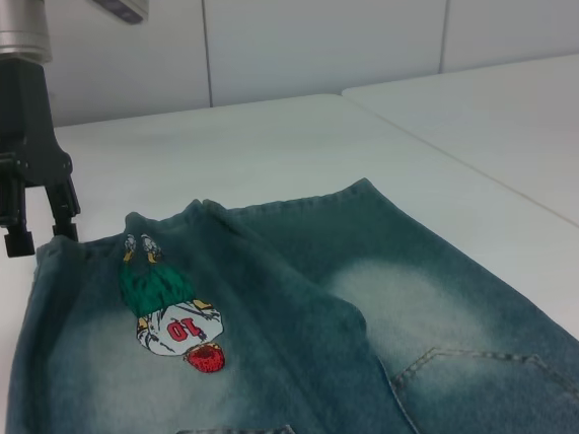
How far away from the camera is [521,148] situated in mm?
715

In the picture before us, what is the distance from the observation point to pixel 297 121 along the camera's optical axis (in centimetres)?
81.6

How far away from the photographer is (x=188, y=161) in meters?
0.694

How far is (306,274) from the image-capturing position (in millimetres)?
476

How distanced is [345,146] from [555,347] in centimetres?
38.8

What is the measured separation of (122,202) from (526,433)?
1.370 ft

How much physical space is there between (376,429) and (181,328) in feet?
0.504

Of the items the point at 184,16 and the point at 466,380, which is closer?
the point at 466,380

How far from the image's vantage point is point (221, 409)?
14.01 inches

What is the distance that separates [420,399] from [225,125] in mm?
523

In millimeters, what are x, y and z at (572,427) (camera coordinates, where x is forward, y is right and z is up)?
(338, 154, -115)

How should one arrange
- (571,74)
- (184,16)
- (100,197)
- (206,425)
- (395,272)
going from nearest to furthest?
(206,425)
(395,272)
(100,197)
(184,16)
(571,74)

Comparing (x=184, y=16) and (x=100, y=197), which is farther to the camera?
(x=184, y=16)

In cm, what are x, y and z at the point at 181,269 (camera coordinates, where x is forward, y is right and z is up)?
(47.9, -8.5, -4.1)

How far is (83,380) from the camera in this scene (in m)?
0.377

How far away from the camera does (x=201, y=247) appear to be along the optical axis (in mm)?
504

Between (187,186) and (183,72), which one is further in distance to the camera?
(183,72)

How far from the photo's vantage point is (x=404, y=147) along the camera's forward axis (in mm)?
724

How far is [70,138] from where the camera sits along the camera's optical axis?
0.762 m

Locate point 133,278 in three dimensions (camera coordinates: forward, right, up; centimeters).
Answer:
(46.7, -11.9, -4.7)

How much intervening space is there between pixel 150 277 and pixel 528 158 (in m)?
0.443

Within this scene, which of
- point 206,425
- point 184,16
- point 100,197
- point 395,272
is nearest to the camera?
point 206,425

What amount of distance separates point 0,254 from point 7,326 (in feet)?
0.355
